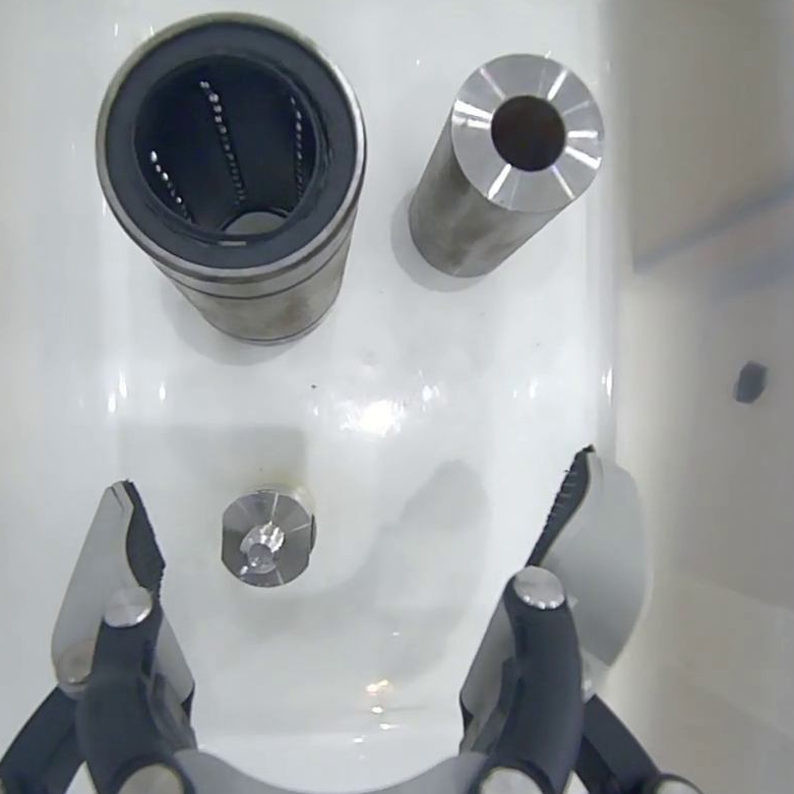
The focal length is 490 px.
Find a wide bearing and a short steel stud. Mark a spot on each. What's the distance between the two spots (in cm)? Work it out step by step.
Wide bearing: pixel (233, 176), depth ≈ 13.1 cm
Short steel stud: pixel (264, 551), depth ≈ 11.9 cm
Difference across the image ≈ 10.0 cm
Depth difference = 13.1 - 11.9 = 1.2 cm
Total distance = √(difference across the image² + depth difference²) = √(10.0² + 1.2²) = 10.1 cm
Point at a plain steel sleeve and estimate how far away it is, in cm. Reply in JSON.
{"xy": [501, 170], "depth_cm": 11.2}
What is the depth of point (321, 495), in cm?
16.9
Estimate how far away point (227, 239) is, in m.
0.091
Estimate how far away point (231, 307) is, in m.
0.111
